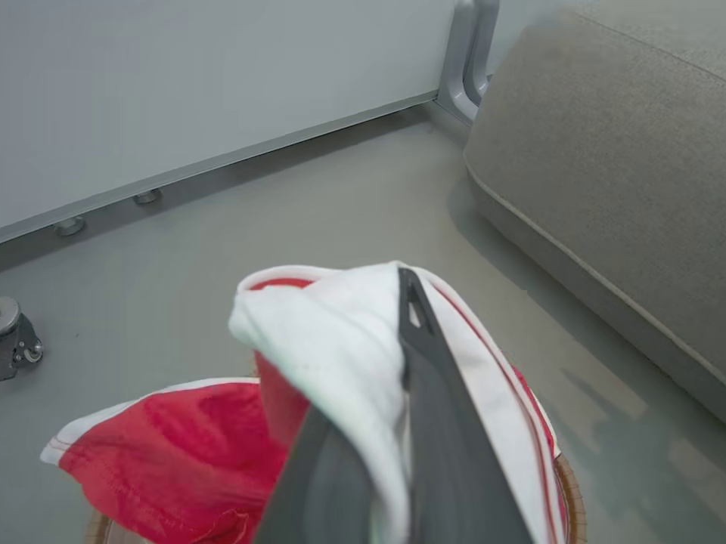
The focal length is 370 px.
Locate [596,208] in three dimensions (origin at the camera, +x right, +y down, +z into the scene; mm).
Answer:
(242, -66, 364)

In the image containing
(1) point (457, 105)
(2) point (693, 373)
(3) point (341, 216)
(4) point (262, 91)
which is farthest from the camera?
(1) point (457, 105)

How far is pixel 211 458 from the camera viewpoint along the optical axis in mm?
218

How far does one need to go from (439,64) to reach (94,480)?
2.366 ft

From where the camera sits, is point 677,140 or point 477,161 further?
point 477,161

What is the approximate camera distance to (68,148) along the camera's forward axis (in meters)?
0.416

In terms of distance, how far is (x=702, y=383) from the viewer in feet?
1.206

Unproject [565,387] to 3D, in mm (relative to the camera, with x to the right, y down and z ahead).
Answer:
(250, 143, 443)

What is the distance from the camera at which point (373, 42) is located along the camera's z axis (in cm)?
54.2

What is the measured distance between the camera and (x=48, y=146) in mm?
402

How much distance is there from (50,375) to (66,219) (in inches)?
7.64

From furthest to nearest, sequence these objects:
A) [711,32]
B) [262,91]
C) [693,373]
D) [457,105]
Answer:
[457,105] → [262,91] → [693,373] → [711,32]

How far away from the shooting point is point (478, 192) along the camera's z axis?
499 mm

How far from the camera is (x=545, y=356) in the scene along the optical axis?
18.34 inches

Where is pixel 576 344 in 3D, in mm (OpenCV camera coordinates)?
(285, 97, 477)

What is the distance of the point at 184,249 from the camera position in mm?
529

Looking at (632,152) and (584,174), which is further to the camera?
(584,174)

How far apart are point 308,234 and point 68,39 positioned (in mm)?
340

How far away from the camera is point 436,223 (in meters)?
0.589

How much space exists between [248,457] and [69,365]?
0.334 m

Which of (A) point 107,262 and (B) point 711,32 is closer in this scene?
(B) point 711,32

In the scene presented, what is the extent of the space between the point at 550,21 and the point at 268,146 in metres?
0.405

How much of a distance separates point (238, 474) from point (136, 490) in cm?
5.5
